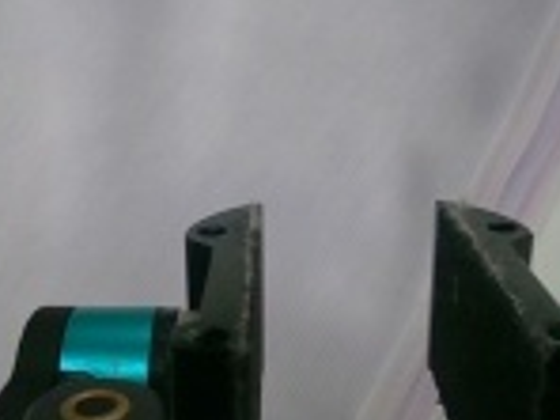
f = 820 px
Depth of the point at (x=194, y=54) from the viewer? The point at (x=194, y=54) sits about 0.209 meters away.
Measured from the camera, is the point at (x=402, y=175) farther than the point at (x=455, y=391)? yes
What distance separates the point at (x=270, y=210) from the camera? The point at (x=270, y=210) sits about 0.176 meters away.
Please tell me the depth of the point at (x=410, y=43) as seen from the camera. It's roughly 0.204 meters from the lens.
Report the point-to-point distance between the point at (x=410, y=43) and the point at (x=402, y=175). roughly 0.042 meters
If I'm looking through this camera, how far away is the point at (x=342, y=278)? I'd estimate 0.164 meters.
